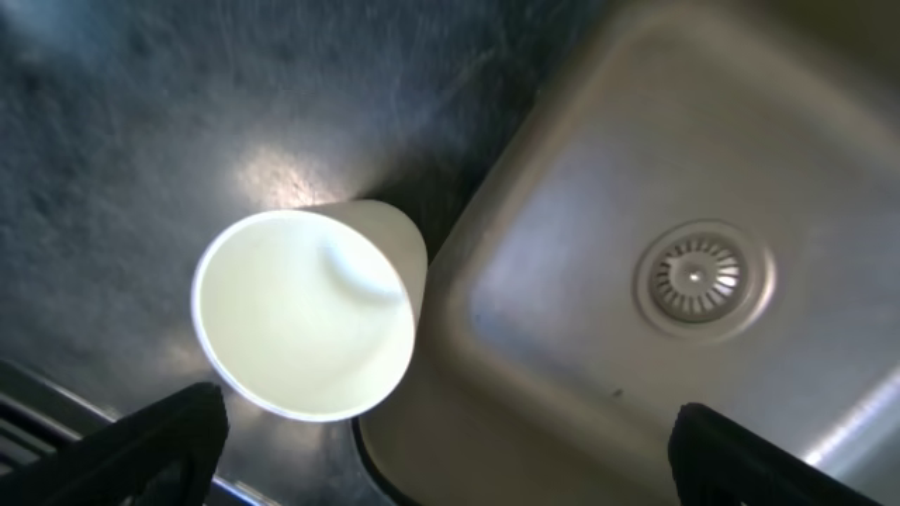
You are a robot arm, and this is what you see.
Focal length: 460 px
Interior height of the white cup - 8.3 cm
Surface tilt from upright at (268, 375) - 10°
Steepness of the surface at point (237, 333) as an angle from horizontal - 77°
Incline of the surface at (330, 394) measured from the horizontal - 85°
